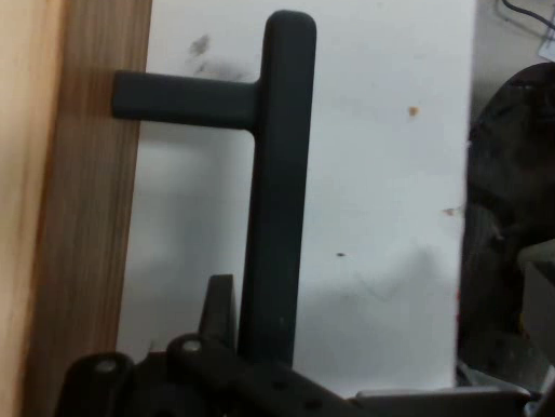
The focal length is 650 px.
distance camera to the handle at (278, 188) (mm): 160
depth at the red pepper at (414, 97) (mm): red pepper not found
